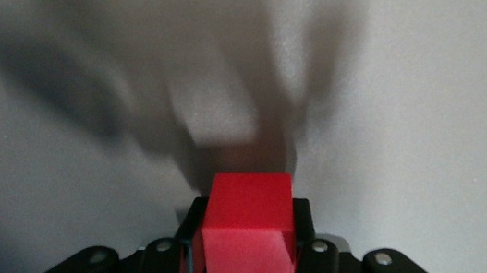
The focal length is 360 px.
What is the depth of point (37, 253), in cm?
18.7
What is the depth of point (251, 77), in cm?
14.2
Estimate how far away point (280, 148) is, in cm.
16.1
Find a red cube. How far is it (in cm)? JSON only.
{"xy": [247, 229], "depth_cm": 13.2}
